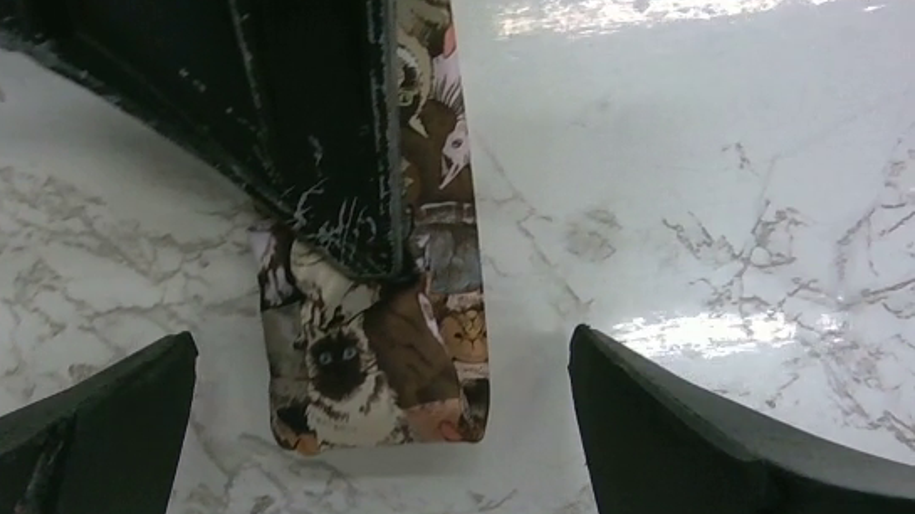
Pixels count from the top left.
**Question:** Checking: how far is the cat-print fabric necktie located at (375, 363) from my camera right now (m)? Round it. Reply in plain English.
**Answer:** Estimated at 0.13 metres.

